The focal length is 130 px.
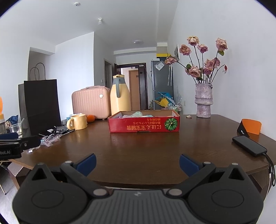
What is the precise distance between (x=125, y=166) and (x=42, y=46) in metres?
3.858

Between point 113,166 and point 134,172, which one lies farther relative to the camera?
point 113,166

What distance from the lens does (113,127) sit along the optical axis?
0.591 m

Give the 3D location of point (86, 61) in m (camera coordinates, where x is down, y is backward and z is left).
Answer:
(-1.586, -2.813, 1.331)

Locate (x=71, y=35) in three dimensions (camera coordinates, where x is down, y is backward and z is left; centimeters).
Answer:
(-236.2, -245.5, 179.7)

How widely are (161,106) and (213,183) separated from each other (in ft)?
10.277

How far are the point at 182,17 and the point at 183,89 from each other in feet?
4.391

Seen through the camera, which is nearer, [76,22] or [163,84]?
[76,22]

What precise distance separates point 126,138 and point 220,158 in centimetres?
35.5

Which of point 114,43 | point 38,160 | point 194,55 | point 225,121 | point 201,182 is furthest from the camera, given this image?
point 114,43

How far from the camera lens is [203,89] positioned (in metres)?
0.769

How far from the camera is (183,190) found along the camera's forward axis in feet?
0.202

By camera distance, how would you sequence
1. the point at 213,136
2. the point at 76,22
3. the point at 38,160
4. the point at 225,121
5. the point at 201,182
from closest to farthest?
the point at 201,182 < the point at 38,160 < the point at 213,136 < the point at 225,121 < the point at 76,22

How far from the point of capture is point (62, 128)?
2.022 feet

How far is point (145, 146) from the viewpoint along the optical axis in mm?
436

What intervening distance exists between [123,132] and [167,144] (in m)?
0.237

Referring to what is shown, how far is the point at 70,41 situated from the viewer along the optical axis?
8.839 feet

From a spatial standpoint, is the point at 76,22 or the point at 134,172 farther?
the point at 76,22

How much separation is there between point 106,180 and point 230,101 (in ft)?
3.009

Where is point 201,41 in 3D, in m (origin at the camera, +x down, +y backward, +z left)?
(-0.888, -1.048, -0.678)

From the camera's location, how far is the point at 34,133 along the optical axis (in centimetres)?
52.8

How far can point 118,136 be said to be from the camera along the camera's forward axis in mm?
549

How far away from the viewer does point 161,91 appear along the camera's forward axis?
3.333 meters
